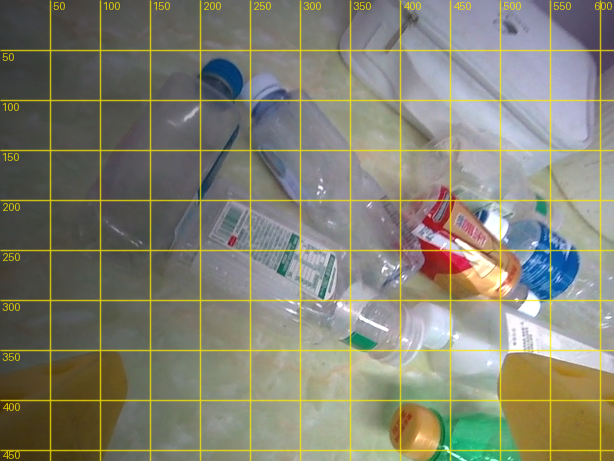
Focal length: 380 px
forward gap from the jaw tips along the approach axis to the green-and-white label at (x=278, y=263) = 9.7 cm
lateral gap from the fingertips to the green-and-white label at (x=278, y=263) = 1.8 cm to the left
